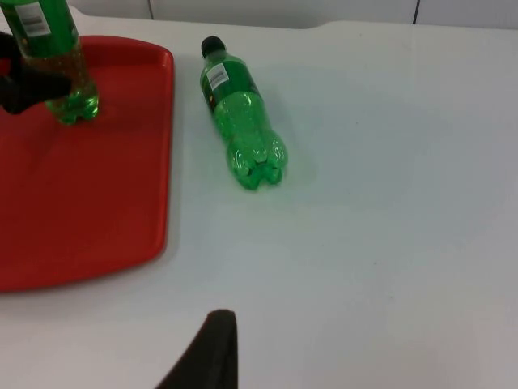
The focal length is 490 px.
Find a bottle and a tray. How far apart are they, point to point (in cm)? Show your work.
Bottle: pixel (256, 150), depth ≈ 48.6 cm
Tray: pixel (85, 185), depth ≈ 52.8 cm
Offset in the image plane ≈ 18.5 cm
Depth offset = 52.8 - 48.6 = 4.2 cm
Distance = √(offset in the image plane² + depth offset²) = √(18.5² + 4.2²) = 19.0 cm
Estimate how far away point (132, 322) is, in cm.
42.3
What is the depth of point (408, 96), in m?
0.607
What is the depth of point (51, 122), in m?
0.597
